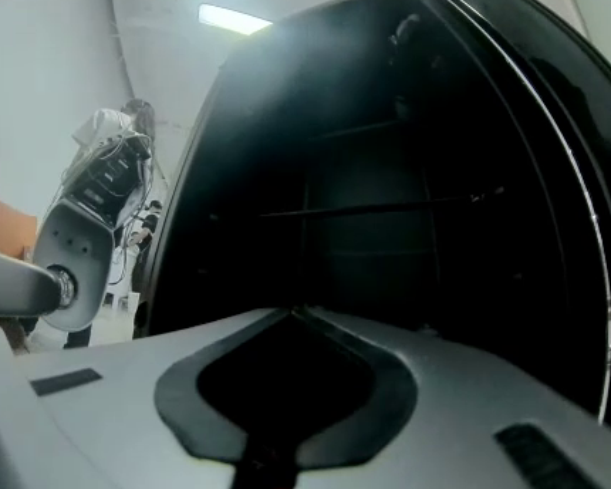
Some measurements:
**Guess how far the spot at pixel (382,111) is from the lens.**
0.421 m

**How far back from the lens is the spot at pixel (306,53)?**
0.297 m

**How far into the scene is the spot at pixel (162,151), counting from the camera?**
3.455 m

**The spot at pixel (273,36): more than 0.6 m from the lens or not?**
no

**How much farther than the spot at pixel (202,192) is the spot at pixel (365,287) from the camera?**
0.170 m

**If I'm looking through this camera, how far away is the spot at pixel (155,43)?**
1.408 m

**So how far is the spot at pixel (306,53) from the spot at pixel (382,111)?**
0.221 m

